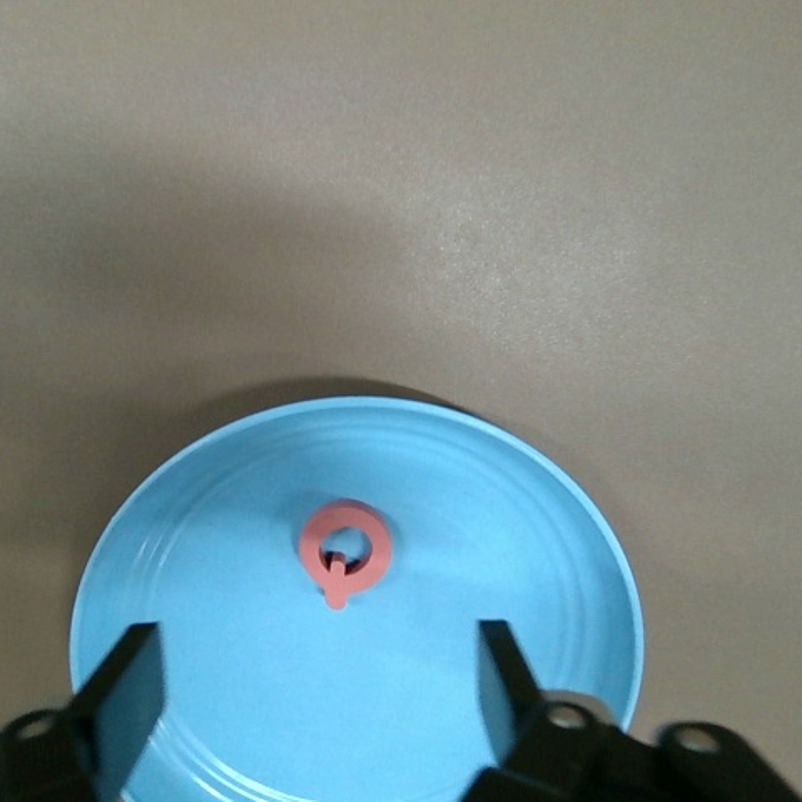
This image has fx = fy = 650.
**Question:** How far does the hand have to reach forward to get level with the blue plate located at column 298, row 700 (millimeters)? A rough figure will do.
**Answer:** approximately 68 mm

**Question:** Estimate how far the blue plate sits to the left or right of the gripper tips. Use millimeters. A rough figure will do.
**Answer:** 13 mm to the left

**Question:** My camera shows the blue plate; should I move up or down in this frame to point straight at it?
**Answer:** down

